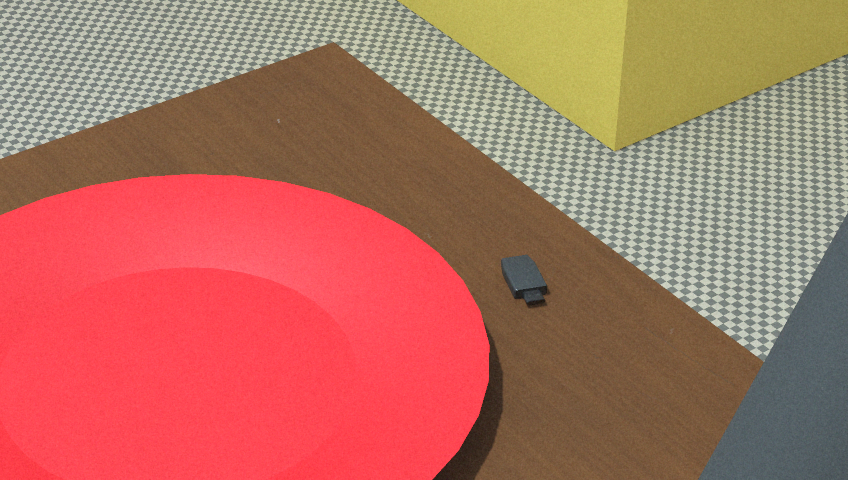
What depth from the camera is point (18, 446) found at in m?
0.742

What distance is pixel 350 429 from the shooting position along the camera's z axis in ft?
2.462

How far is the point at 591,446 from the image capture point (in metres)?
0.754

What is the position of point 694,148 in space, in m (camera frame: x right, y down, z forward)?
(0.353, -0.119, 2.576)

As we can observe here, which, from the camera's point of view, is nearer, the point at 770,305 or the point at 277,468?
the point at 277,468

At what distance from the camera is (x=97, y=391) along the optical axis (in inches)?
30.26

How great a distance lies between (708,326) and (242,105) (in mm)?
262

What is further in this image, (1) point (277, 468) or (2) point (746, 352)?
(2) point (746, 352)

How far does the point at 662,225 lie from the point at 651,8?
0.272 metres

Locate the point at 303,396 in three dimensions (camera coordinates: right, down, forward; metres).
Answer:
(-0.047, 0.061, 0.768)

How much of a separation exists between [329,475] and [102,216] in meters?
0.188

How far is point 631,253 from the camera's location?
2.388 metres

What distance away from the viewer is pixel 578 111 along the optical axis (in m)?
2.596

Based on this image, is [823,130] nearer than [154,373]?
No

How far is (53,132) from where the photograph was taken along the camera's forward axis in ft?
8.466

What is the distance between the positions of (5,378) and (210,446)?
92mm

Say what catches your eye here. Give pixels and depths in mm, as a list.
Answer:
- plug [524,279]: 829 mm

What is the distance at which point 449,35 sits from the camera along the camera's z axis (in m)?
2.789
